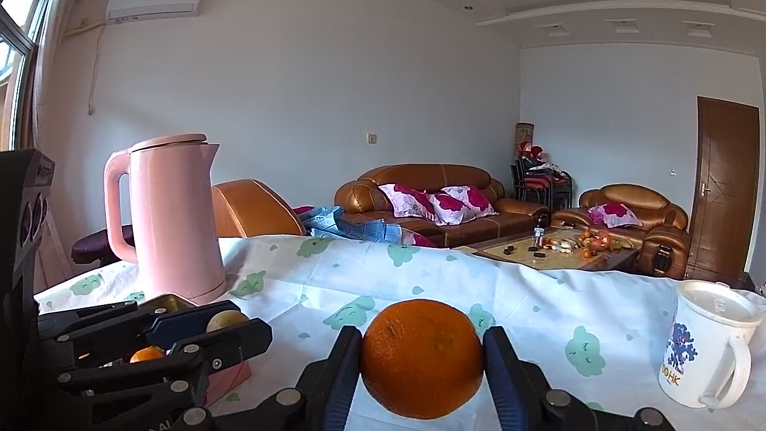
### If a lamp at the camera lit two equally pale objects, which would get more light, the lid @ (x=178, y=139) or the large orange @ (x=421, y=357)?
the large orange

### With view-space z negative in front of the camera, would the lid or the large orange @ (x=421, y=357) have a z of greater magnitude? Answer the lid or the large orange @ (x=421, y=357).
the lid

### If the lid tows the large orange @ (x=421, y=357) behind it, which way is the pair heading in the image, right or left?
left

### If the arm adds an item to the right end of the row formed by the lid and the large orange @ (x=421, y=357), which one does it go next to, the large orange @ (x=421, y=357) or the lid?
the large orange

